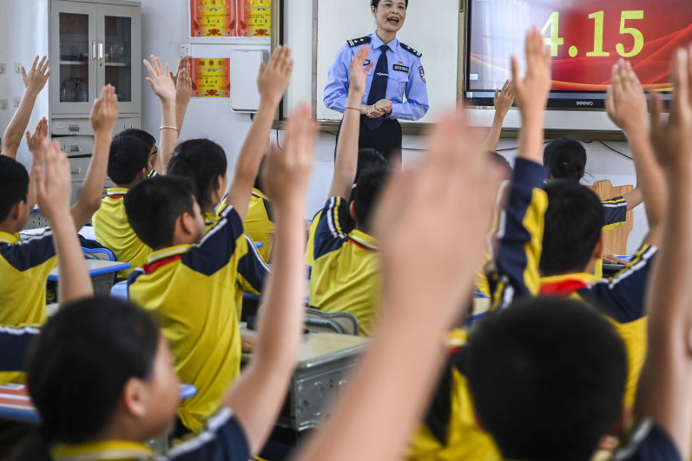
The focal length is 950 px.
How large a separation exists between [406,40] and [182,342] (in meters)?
4.34

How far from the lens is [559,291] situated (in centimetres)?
184

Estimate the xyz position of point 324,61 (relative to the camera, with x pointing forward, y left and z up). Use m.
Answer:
(6.61, 0.15, 1.19)

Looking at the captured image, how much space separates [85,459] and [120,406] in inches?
2.8

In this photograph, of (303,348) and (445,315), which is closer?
(445,315)

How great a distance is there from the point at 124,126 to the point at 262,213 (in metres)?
3.51

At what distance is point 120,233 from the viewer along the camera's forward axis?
4.06 metres

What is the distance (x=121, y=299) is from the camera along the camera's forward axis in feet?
4.14

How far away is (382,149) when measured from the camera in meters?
5.33

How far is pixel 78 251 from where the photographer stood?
5.85ft

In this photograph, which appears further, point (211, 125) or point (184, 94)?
point (211, 125)

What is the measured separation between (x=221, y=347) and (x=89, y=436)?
3.75ft

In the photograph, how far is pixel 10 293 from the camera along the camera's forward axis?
262cm

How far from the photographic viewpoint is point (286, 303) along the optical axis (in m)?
1.13

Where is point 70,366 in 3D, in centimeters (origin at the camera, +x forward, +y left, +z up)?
(115, 33, -16)

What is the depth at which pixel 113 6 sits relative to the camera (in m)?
7.06

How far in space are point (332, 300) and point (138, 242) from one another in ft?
4.56

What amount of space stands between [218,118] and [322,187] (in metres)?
1.04

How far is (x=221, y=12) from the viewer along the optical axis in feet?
23.1

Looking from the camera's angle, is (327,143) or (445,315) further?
(327,143)

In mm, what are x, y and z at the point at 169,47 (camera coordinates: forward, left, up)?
(7326, 1362, 1417)

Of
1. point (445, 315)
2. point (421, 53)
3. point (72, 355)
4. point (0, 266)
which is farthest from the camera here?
point (421, 53)

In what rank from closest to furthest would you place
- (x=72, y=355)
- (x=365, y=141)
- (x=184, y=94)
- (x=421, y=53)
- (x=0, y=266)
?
(x=72, y=355) < (x=0, y=266) < (x=184, y=94) < (x=365, y=141) < (x=421, y=53)
